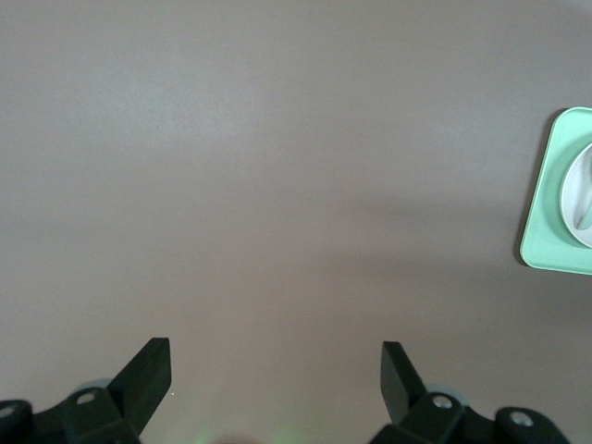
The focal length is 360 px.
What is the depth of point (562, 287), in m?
0.625
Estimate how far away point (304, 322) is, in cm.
63.0
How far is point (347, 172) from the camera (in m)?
0.582
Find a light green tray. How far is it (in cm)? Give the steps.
Position in the image: (549, 249)
Opposite edges: (556, 118), (556, 270)
Span in the image = 270 - 118 = 152 px
Physical span: about 25.5 cm
Distance from the camera = focal length * physical span / span in the image = 360 * 25.5 / 152 = 60.4 cm
